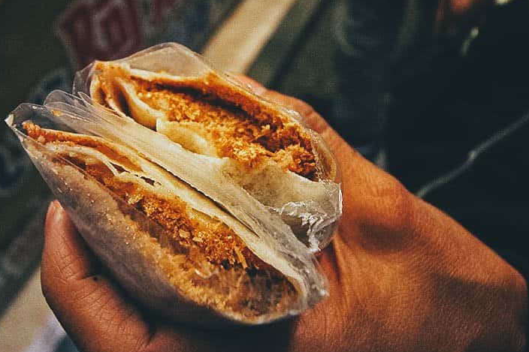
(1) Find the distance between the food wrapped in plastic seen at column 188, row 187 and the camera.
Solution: about 17.5 centimeters
